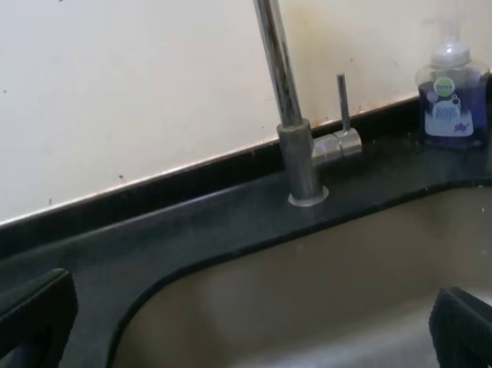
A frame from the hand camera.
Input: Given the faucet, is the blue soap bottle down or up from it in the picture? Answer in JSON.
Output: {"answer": "up"}
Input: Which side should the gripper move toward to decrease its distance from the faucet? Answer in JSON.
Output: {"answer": "right"}
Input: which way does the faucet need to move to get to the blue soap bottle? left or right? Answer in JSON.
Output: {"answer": "right"}
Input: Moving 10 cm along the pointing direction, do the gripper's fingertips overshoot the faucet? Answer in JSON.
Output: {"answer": false}
